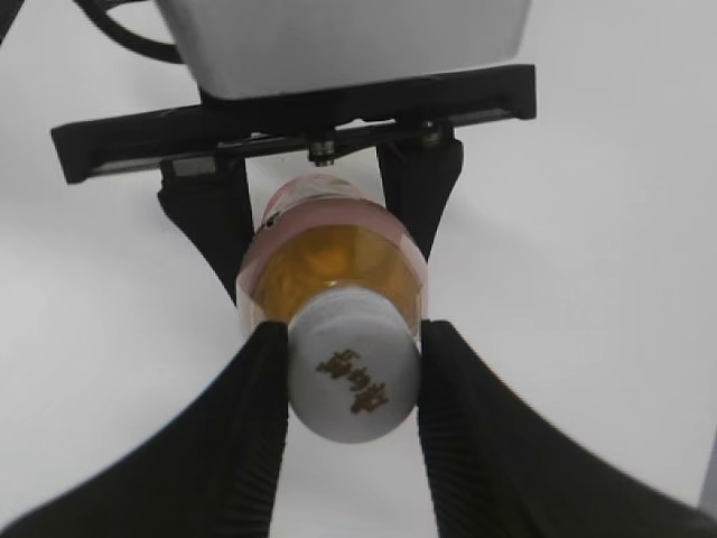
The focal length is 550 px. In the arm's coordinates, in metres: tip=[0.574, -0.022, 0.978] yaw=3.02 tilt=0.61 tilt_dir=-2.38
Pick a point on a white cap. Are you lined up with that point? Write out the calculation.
White cap: at (353, 378)
Going straight down, the gripper lands at: (355, 364)
Offset right in the image ≈ -0.001 m
Offset up in the image ≈ -0.003 m
Image right, in the arm's axes = (cos(yaw), sin(yaw)) = (cos(3.02), sin(3.02)) = (-0.993, 0.121)
Image up, in the arm's axes = (-sin(yaw), cos(yaw)) = (-0.121, -0.993)
Move = offset right × image right + offset up × image up = -0.001 × (-0.993, 0.121) + (-0.003) × (-0.121, -0.993) = (0.001, 0.003) m
Goal = tip + move = (0.574, -0.022) + (0.001, 0.003) = (0.575, -0.019) m
Length of the move = √(0.001² + 0.003²) = 0.003 m
Lined up (within 0.02 m)? 0.003 < 0.02, so yes
